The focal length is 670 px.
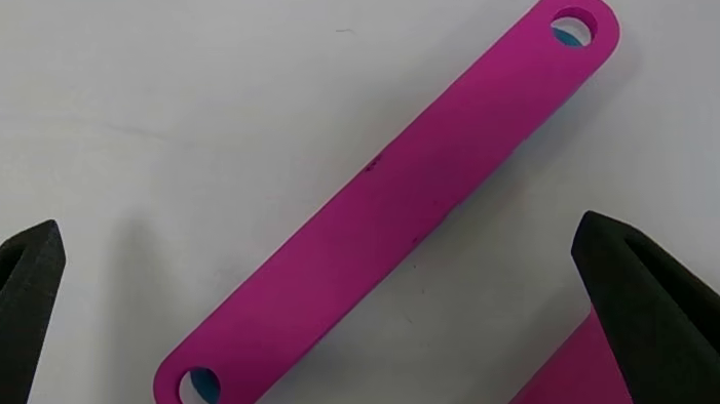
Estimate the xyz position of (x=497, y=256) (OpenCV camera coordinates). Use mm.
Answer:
(30, 13, 153)

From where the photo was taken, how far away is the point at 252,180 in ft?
0.513

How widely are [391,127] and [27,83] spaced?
0.092 metres

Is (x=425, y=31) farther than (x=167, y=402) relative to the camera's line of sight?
Yes

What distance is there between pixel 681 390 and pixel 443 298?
5.9 centimetres

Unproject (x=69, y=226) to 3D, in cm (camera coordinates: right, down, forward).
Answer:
(-6.9, 0.5, 15.2)

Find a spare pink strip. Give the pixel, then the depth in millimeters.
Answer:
(385, 213), 144 millimeters

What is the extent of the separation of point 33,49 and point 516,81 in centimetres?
11.7

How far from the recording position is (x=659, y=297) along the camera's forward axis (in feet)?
0.339

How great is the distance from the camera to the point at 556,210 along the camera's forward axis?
157mm

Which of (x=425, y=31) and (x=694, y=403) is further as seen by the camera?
(x=425, y=31)

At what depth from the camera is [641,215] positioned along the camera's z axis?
0.516ft

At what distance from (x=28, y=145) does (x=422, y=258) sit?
99mm

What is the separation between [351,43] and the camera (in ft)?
0.548

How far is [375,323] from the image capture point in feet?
0.485

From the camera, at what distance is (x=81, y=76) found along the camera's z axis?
16.3cm

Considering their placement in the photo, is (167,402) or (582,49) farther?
(582,49)

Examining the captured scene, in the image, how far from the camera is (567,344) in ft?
0.461
